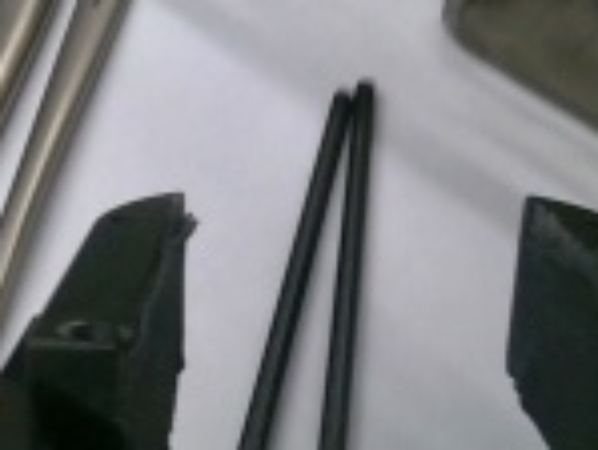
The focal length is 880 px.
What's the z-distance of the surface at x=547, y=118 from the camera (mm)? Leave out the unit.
185
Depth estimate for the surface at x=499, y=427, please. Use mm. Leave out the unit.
153
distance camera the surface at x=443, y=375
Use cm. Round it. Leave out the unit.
16
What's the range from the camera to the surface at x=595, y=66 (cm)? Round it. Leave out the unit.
17
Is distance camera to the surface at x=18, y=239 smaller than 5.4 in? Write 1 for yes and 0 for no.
0
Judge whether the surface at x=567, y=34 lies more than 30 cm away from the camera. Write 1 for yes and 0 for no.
0
